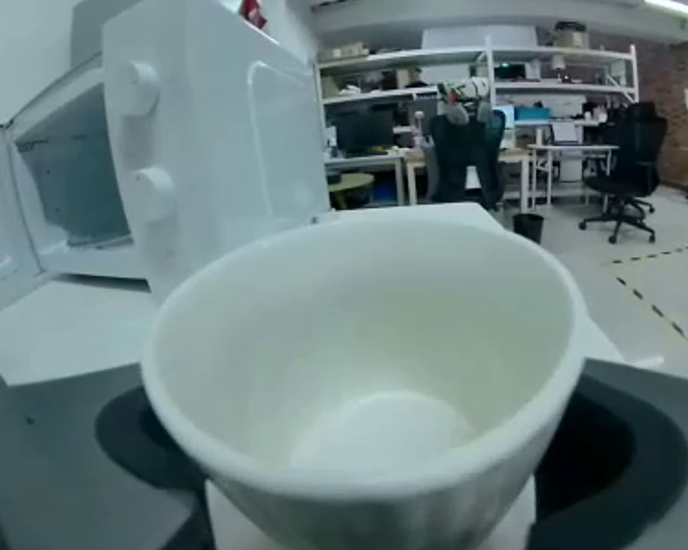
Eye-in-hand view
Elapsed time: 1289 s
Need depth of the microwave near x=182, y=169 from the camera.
about 17.3 centimetres
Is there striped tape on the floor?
Yes, on the right side.
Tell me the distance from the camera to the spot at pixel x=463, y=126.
about 146.7 centimetres
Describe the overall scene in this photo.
A gripper holds an empty white cup or bowl close to the camera, with a white microwave standing open on the left. Behind it is a workspace with desks, shelves full of equipment and dark office chairs. A brick wall and yellow-and-black floor tape are visible on the right.
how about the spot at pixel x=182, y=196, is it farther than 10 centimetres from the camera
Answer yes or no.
yes
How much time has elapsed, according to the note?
1289 s
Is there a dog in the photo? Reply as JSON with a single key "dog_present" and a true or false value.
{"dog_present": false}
